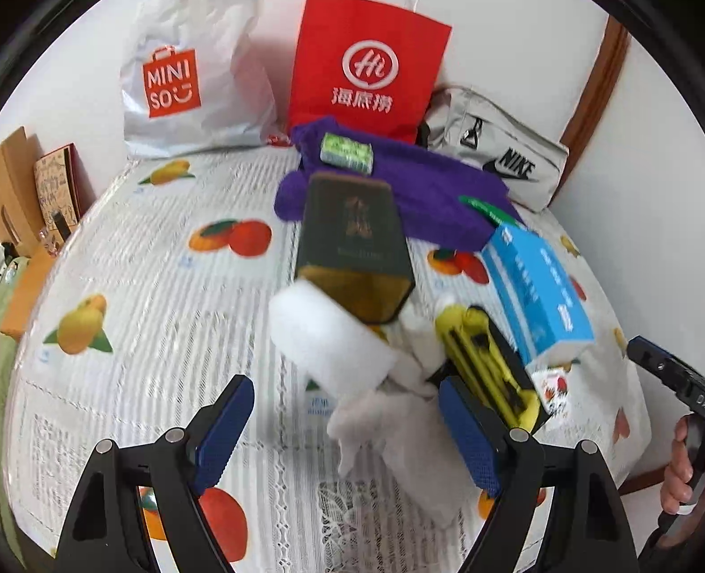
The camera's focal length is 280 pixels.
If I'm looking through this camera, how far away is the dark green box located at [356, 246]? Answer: 181 millimetres
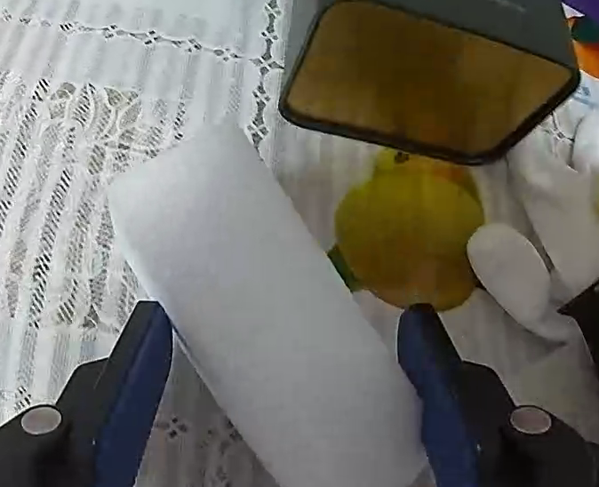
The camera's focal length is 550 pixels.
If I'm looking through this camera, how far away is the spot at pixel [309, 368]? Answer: 105 millimetres
